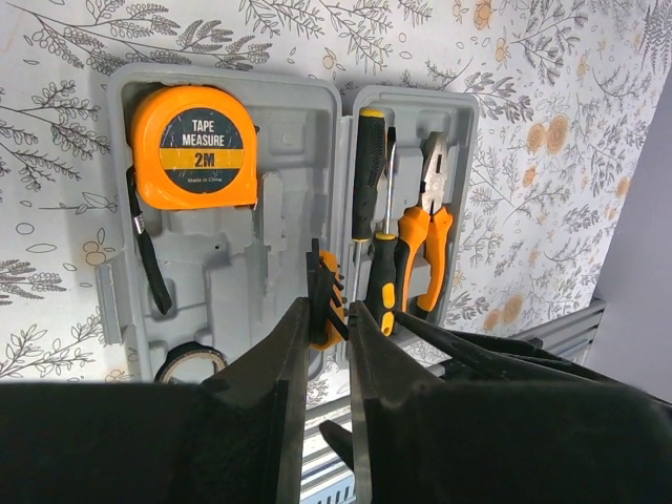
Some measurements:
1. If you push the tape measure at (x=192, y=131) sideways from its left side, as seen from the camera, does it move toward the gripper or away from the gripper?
Toward the gripper.
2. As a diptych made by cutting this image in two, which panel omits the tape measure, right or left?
Right.
